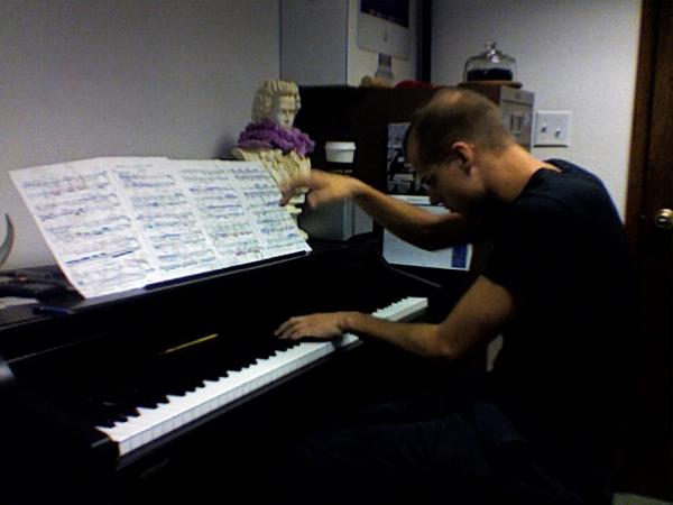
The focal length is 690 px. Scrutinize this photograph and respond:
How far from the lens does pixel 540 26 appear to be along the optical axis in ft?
8.05

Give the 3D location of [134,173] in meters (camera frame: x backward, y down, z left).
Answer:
(-1.35, -0.16, 0.40)

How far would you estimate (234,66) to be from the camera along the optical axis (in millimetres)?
2062

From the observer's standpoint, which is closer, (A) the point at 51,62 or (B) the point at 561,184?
(B) the point at 561,184

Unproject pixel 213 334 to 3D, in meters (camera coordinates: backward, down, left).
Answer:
(-1.40, 0.17, 0.25)

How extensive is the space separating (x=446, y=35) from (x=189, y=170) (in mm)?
1517

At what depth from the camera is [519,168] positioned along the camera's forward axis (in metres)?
1.39

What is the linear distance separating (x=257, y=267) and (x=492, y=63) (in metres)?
1.31

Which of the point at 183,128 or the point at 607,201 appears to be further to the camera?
the point at 183,128

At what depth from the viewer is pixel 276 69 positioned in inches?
88.1

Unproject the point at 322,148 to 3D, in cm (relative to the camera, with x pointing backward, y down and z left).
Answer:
(-224, -34, 5)

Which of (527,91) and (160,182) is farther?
(527,91)

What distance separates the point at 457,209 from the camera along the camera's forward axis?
4.85 ft

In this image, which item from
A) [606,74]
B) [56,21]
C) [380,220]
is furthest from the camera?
[606,74]

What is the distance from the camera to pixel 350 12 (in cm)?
212

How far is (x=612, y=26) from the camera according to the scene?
7.61ft

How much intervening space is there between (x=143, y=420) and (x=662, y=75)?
1.98 meters

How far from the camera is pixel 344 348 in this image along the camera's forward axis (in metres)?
1.55

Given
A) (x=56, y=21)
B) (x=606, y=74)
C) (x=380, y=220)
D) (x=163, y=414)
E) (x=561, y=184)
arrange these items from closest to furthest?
1. (x=163, y=414)
2. (x=561, y=184)
3. (x=56, y=21)
4. (x=380, y=220)
5. (x=606, y=74)

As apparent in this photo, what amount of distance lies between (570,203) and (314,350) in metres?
0.59

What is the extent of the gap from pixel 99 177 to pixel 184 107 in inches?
26.1

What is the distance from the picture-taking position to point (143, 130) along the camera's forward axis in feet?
5.84

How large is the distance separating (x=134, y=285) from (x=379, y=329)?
1.71 feet
